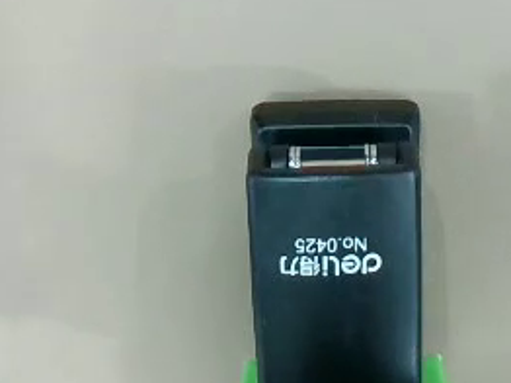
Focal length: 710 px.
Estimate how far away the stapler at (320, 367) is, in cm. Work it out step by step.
Physical size ≈ 2.8 cm
Endpoints: (259, 369), (422, 366)
Size in pixels = √((422 − 259)² + (369 − 366)²) = 163 px
Distance = focal length × physical size / size in pixels = 710 × 2.8 / 163 = 12.2 cm
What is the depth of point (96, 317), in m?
0.174
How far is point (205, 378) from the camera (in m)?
0.179
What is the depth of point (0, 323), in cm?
18.1
